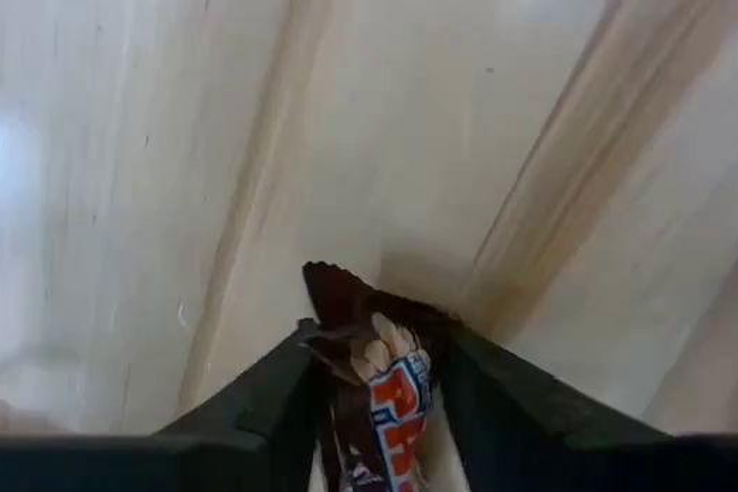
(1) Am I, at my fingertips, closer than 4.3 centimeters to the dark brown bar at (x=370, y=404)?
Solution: Yes.
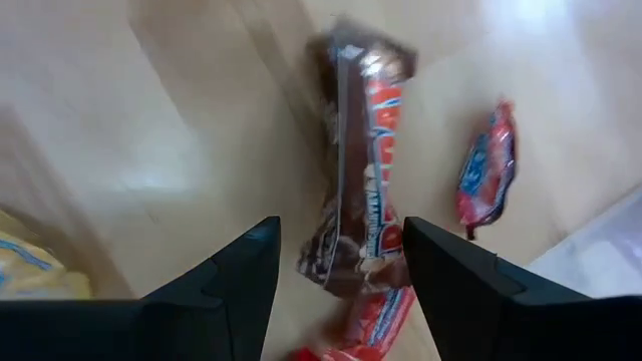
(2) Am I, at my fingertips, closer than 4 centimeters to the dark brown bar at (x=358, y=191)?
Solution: Yes.
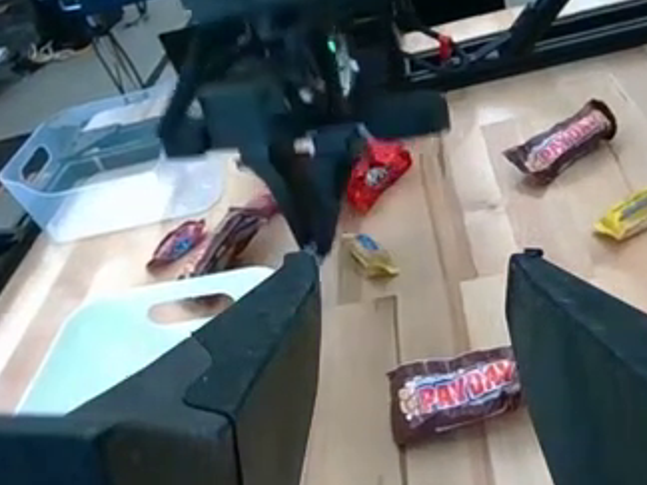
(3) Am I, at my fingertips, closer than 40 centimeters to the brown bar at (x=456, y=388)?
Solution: Yes.
